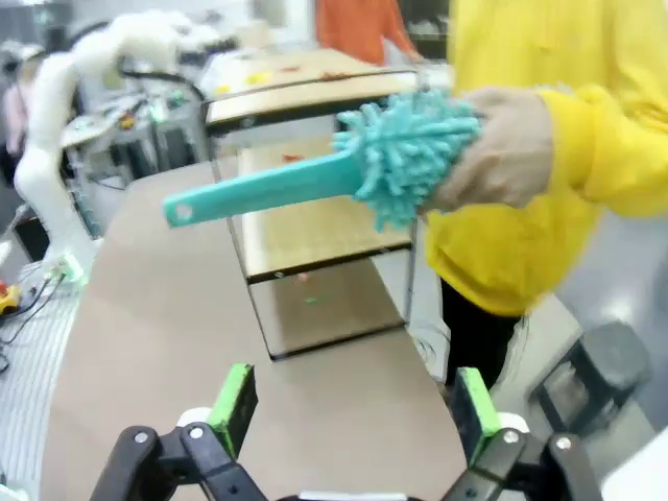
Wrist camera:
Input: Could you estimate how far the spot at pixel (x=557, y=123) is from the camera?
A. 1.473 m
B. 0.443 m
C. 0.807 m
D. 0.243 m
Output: D
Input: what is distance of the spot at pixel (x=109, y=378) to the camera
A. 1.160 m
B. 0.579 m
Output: B
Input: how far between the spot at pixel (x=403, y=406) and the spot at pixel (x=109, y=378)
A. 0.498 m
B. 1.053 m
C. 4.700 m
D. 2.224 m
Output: A
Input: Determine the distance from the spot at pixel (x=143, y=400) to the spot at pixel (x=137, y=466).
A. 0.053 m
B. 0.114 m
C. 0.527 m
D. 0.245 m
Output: C
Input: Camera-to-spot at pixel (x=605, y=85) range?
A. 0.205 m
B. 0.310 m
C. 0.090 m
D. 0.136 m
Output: B
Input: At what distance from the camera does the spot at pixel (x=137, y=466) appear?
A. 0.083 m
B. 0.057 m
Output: A
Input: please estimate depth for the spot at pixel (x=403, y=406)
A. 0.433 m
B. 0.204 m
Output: A
